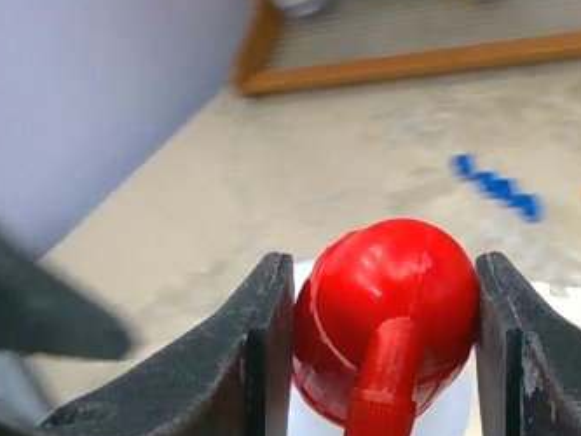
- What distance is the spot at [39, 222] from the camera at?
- 0.771 metres
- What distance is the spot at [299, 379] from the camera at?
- 0.135 metres
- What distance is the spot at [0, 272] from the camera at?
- 0.215 metres
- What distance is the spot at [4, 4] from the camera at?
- 0.664 metres
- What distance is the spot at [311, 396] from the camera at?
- 0.134 metres
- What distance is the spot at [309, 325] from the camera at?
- 0.128 metres
